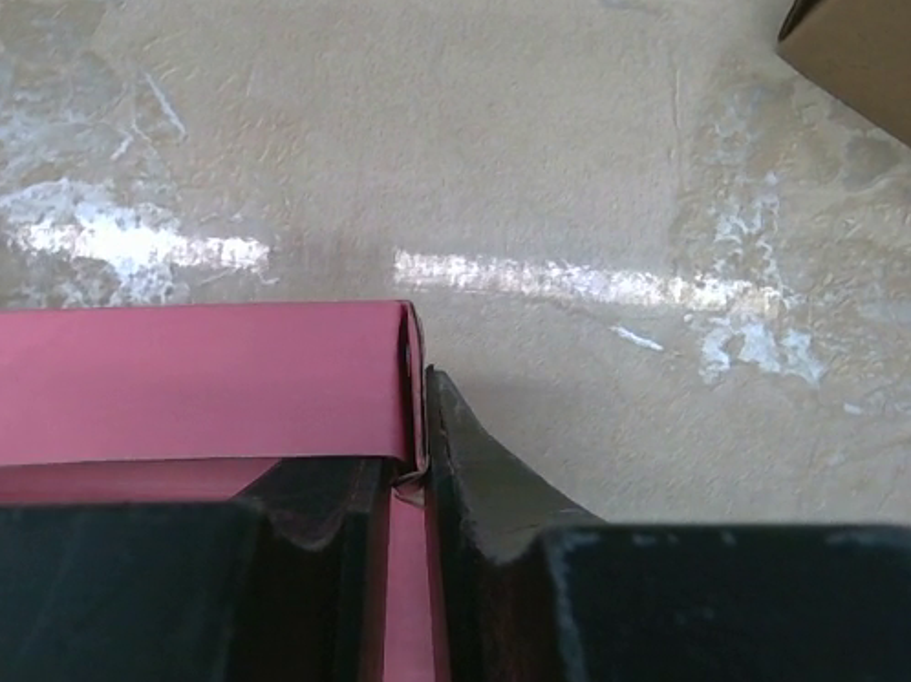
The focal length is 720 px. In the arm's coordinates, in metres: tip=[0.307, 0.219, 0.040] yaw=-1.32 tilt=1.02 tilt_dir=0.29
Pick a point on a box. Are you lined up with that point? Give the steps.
Box: at (884, 24)
Going straight down, the gripper lands at: (406, 386)
Gap right in the picture ≈ 0.101 m
Gap up in the picture ≈ 0.074 m
Picture right, in the arm's axes = (cos(yaw), sin(yaw)) = (cos(-1.32), sin(-1.32)) = (0.248, -0.969)
Picture up, in the arm's axes = (-sin(yaw), cos(yaw)) = (0.969, 0.248)
Move = gap right * picture right + gap up * picture up = 0.101 * (0.248, -0.969) + 0.074 * (0.969, 0.248) = (0.097, -0.080) m
Target = tip + move = (0.307, 0.219) + (0.097, -0.080) = (0.404, 0.139) m
Distance to move = sqrt(0.097^2 + (-0.080)^2) = 0.126 m
Lined up (within 0.02 m)? 0.126 >= 0.02, so no
